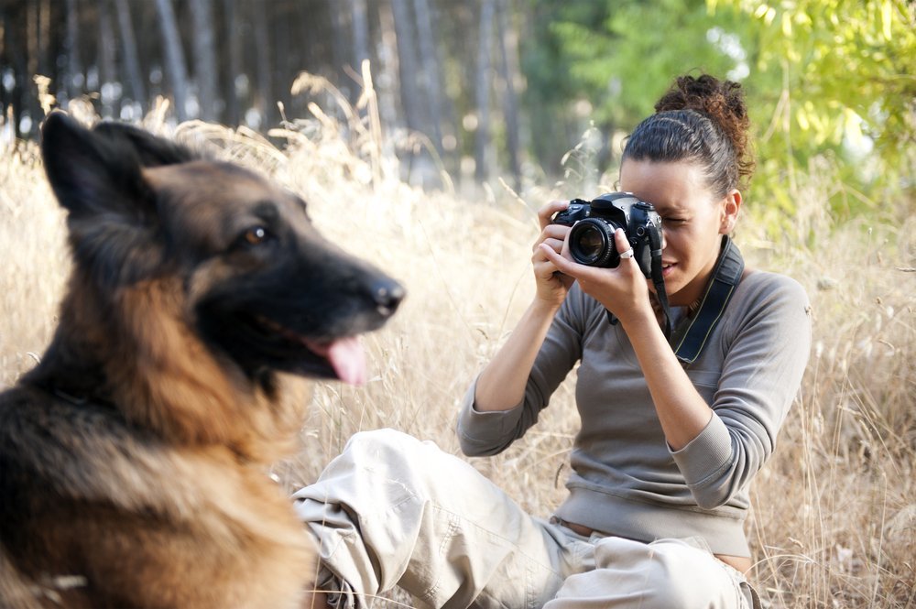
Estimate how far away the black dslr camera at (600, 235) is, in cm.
213.1
